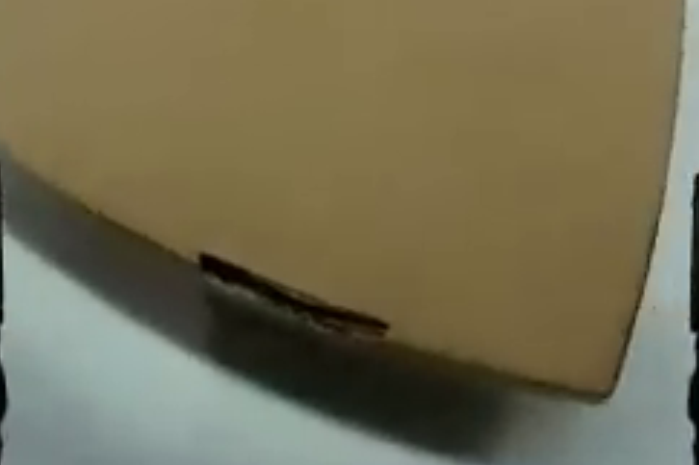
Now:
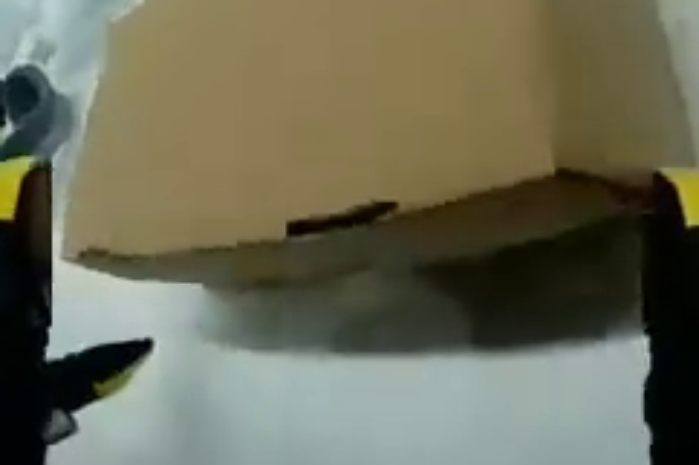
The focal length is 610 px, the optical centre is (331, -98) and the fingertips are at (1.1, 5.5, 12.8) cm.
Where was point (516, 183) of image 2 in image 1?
[540, 379]
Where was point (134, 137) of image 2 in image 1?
out of view
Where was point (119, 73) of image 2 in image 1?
out of view
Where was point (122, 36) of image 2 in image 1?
out of view
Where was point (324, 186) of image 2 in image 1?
[280, 246]
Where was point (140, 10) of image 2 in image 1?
out of view
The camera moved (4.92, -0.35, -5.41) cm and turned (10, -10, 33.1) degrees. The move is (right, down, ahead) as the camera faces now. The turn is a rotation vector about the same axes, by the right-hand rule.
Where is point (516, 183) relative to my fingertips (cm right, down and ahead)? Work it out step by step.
Same point in image 1: (540, 379)
Lens distortion: too large to triangulate
Depth ≈ 10.1 cm
Right of the camera ≈ 3.4 cm
Down from the camera ≈ 5.2 cm
From the fingertips = (right, down, depth) − fingertips = (3.4, 5.2, 10.1) − (1.1, 5.5, 12.8) = (2.3, -0.3, -2.7) cm
Is that point where the fingertips would close? maybe
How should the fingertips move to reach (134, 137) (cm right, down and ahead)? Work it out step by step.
Same point in image 1: out of view, so can't triangulate
Depth ≈ 25.1 cm
Right of the camera ≈ -8.9 cm
Down from the camera ≈ 10.6 cm
From the fingertips = (right, down, depth) − fingertips = (-8.9, 10.6, 25.1) − (1.1, 5.5, 12.8) = (-10.0, 5.1, 12.3) cm
Is that point where the fingertips would close? no
